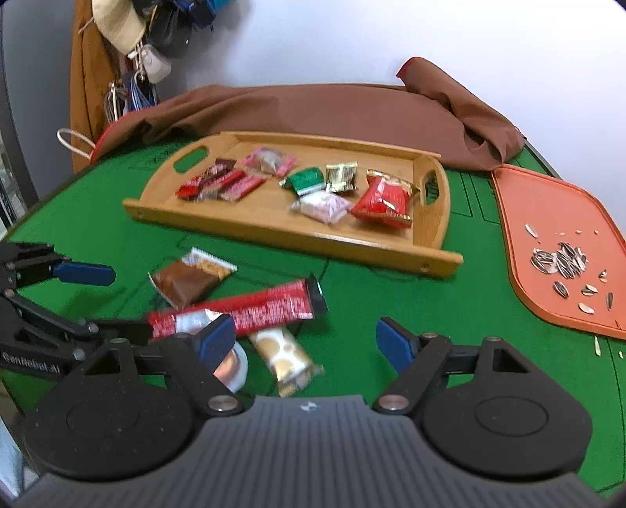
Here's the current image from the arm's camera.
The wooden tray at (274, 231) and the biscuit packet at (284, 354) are 12.0 centimetres apart.
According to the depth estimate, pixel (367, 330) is 20.8 centimetres from the camera.
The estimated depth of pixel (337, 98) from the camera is 49.2 centimetres.
